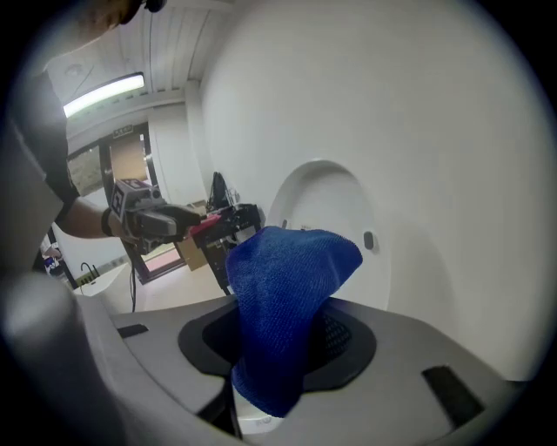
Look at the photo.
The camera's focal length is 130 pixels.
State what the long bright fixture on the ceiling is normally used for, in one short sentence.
It is normally used to light up the room.

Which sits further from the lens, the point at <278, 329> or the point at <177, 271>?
The point at <177, 271>.

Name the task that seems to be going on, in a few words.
Handling a cloth with a gripper, perhaps for cleaning.

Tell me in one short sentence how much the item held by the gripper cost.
I can't tell its price from the photo.

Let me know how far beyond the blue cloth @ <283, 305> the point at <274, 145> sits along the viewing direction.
The point at <274, 145> is 0.544 m farther back.

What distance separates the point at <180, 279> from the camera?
The depth is 1.844 m.

